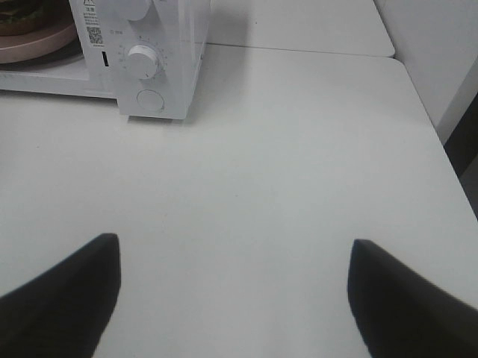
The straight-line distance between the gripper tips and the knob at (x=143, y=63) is thirty-seven centimetres.
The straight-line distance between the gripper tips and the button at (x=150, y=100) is forty-one centimetres.
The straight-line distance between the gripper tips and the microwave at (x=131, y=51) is thirty-eight centimetres.
